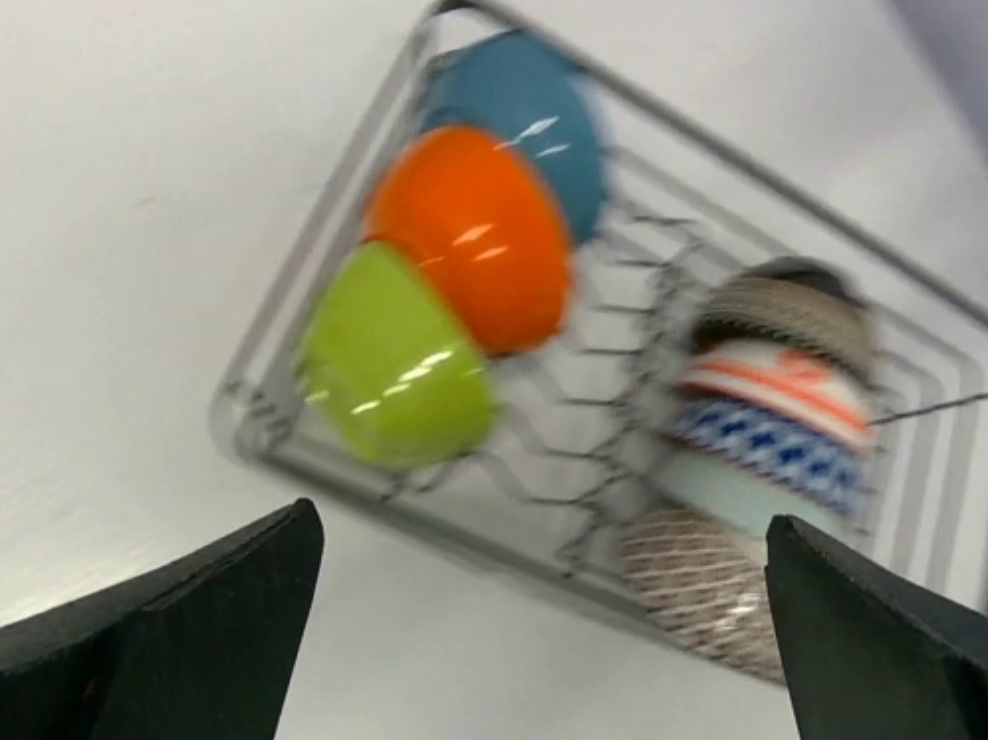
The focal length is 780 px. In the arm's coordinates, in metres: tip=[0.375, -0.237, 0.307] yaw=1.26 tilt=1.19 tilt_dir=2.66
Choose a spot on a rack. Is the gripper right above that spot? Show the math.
Rack: pixel (542, 500)
Going straight down, the gripper lands at: (348, 605)
Error right in the picture ≈ 0.104 m
Error up in the picture ≈ 0.064 m
Picture right, in the arm's axes = (cos(yaw), sin(yaw)) = (cos(1.26), sin(1.26)) = (0.306, 0.952)
Picture up, in the arm's axes = (-sin(yaw), cos(yaw)) = (-0.952, 0.306)
Move = error right · picture right + error up · picture up = 0.104 · (0.306, 0.952) + 0.064 · (-0.952, 0.306) = (-0.029, 0.119) m
Target = tip + move = (0.375, -0.237) + (-0.029, 0.119) = (0.346, -0.118) m
Length of the move = √((-0.029)² + 0.119²) = 0.122 m
Lined up (within 0.02 m)? 0.122 ≥ 0.02, so no
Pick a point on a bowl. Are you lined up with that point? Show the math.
Bowl: pixel (463, 203)
Going straight down, the gripper lands at: (348, 605)
Error right in the picture ≈ 0.017 m
Error up in the picture ≈ 0.164 m
Picture right, in the arm's axes = (cos(yaw), sin(yaw)) = (cos(1.26), sin(1.26)) = (0.306, 0.952)
Picture up, in the arm's axes = (-sin(yaw), cos(yaw)) = (-0.952, 0.306)
Move = error right · picture right + error up · picture up = 0.017 · (0.306, 0.952) + 0.164 · (-0.952, 0.306) = (-0.151, 0.066) m
Target = tip + move = (0.375, -0.237) + (-0.151, 0.066) = (0.224, -0.171) m
Length of the move = √((-0.151)² + 0.066²) = 0.165 m
Lined up (within 0.02 m)? 0.165 ≥ 0.02, so no
